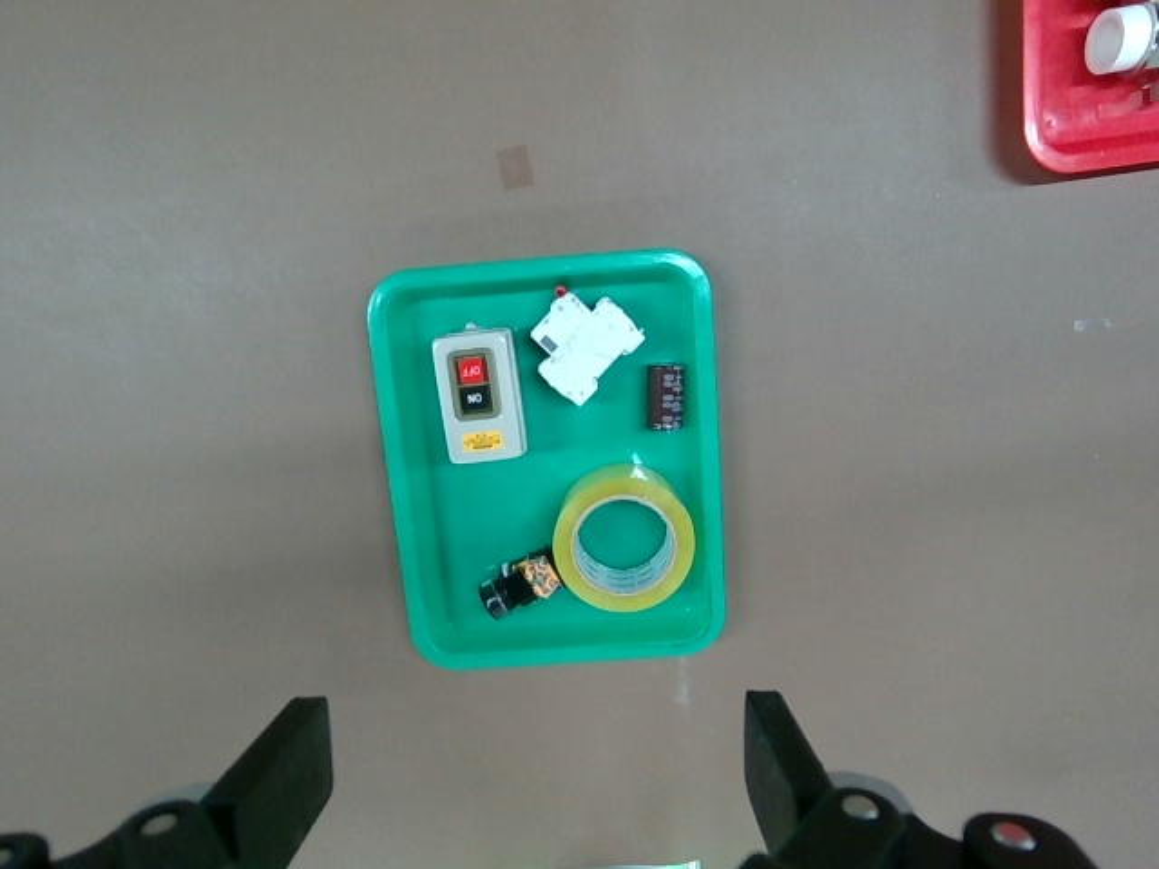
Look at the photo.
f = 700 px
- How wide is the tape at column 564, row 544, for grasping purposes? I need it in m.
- Approximately 0.113 m
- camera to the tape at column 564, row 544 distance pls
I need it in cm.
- Approximately 54.9 cm
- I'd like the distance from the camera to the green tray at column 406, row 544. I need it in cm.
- Approximately 57.6 cm
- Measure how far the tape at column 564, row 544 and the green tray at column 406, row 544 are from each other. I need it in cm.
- Approximately 13.3 cm
